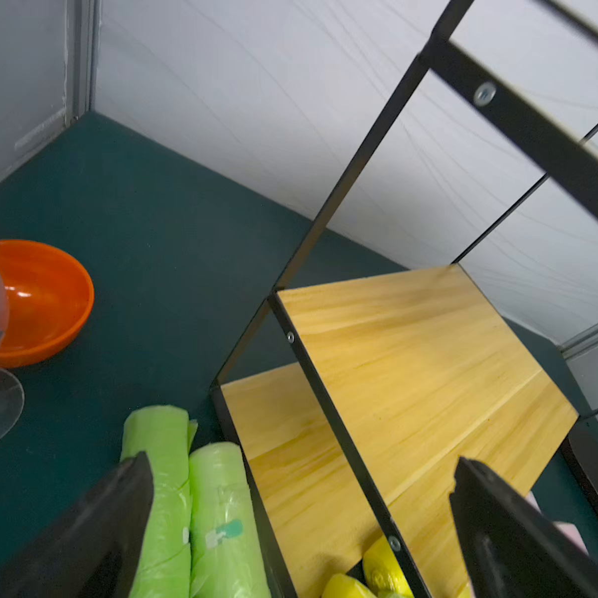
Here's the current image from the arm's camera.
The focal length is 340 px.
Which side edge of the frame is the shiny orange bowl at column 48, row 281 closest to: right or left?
Left
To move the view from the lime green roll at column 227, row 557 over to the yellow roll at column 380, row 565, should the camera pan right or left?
Right
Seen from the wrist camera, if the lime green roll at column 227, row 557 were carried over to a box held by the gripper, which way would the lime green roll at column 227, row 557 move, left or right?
Right
